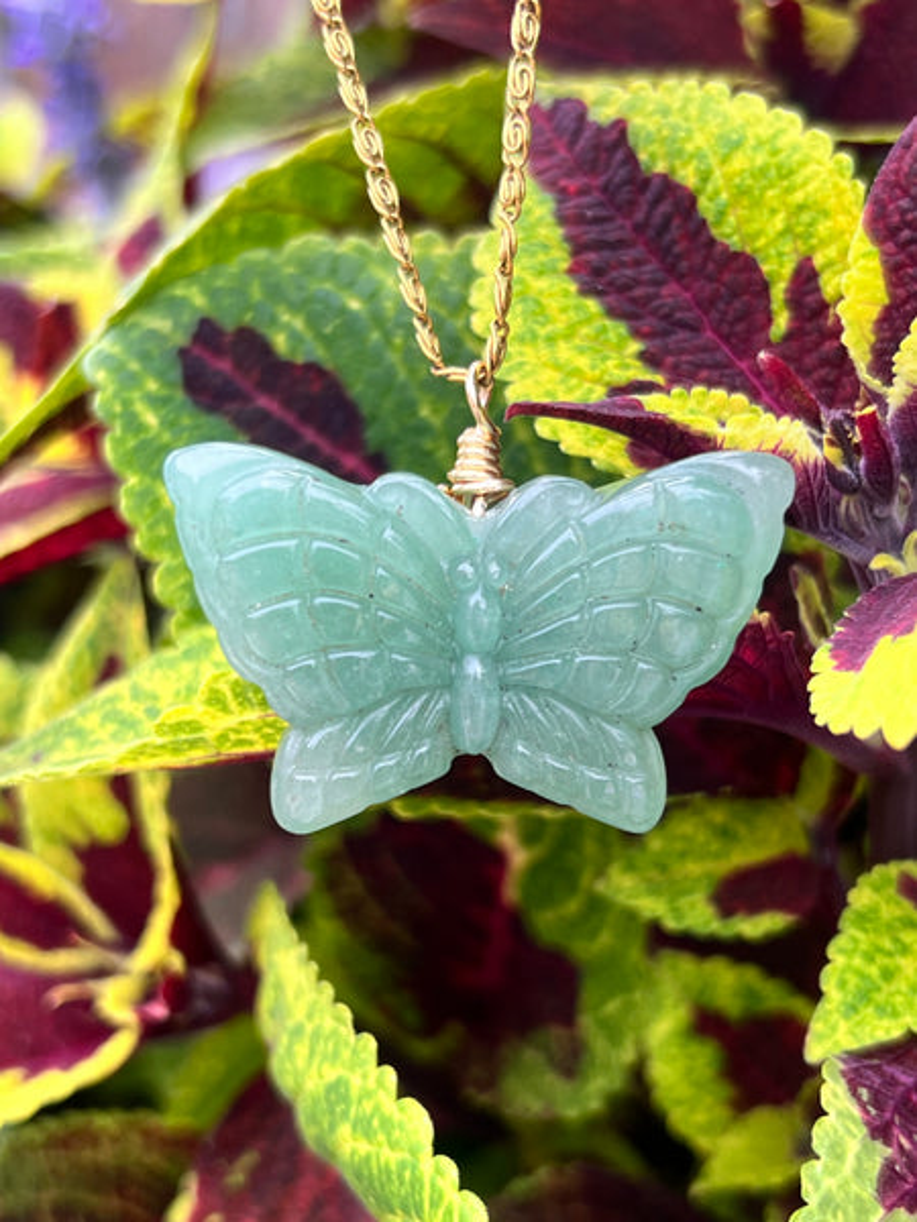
Camera-to-spot at pixel column 805, row 255 range? Use a full sentence. Answer: As far as I can tell, the spot at pixel column 805, row 255 is 141mm from the camera.
Camera-to-gold wire wrap bail at column 477, row 451 range? Use a full sentence. Answer: As far as I can tell, the gold wire wrap bail at column 477, row 451 is 141mm from the camera.
Camera-to-spot at pixel column 435, row 174 range? Use a full sentence. Answer: As far as I can tell, the spot at pixel column 435, row 174 is 166mm from the camera.
Camera-to-green leaf at column 300, row 328 range? Use a full sentence. Answer: As far as I can tell, the green leaf at column 300, row 328 is 151mm from the camera.
Camera-to-spot at pixel column 893, row 919 range? Use a full sentence. Answer: As far as I can tell, the spot at pixel column 893, row 919 is 131mm from the camera.
Camera-to-spot at pixel column 322, row 528 range? Use a full sentence. Answer: As far as I can tell, the spot at pixel column 322, row 528 is 128mm from the camera.
